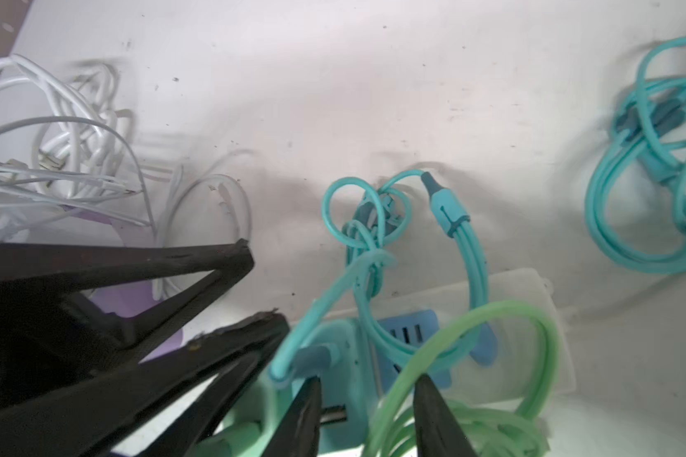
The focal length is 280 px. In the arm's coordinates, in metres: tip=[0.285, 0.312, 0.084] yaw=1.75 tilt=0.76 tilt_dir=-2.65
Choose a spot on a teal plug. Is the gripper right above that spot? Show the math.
Teal plug: pixel (342, 333)
Spot straight below the gripper: (366, 386)
Gap right in the image ≈ -0.010 m
Gap up in the image ≈ 0.016 m
Image right, in the arm's axes = (cos(yaw), sin(yaw)) = (cos(1.75), sin(1.75)) = (-0.178, 0.984)
Image up, in the arm's axes = (-sin(yaw), cos(yaw)) = (-0.984, -0.178)
Move = gap right * image right + gap up * image up = -0.010 * (-0.178, 0.984) + 0.016 * (-0.984, -0.178) = (-0.014, -0.013) m
Goal = tip + move = (0.285, 0.312) + (-0.014, -0.013) = (0.271, 0.299) m
Length of the move = sqrt((-0.014)^2 + (-0.013)^2) = 0.019 m
Lined up (within 0.02 m)? 0.019 < 0.02, so yes
